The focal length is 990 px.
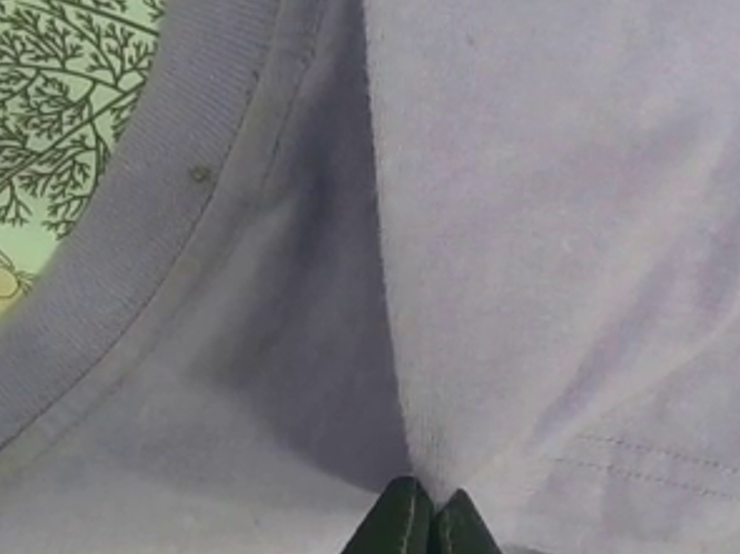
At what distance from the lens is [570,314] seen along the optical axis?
193mm

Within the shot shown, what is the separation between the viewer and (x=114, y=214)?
0.606 ft

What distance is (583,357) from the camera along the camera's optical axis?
199 mm

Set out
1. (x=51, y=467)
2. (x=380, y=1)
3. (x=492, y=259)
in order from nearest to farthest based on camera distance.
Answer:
(x=380, y=1), (x=492, y=259), (x=51, y=467)

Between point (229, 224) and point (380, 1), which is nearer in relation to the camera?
point (380, 1)

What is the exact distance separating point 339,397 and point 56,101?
0.079 m

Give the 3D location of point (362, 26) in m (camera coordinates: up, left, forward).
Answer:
(0.043, 0.001, 0.175)

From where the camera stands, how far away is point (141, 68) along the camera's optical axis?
6.87 inches

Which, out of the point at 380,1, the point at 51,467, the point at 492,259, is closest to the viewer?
the point at 380,1

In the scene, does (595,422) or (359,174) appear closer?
(359,174)

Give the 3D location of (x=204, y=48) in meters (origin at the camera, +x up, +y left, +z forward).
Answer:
(0.038, 0.028, 0.174)

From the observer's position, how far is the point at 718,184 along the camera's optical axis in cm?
19.4

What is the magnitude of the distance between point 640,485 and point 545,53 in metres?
0.102

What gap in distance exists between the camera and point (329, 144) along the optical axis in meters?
0.183

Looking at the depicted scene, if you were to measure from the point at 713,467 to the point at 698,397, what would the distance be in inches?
0.73

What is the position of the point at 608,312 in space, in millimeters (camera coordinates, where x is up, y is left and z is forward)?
(-7, -48, 197)

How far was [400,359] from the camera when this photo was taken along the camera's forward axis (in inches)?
7.16

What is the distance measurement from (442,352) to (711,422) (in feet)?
0.241

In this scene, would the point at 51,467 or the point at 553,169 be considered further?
the point at 51,467

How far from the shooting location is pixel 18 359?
0.638ft

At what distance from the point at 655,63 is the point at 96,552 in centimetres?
15.5

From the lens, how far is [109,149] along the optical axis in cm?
18.0

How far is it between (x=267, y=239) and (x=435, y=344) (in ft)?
0.124
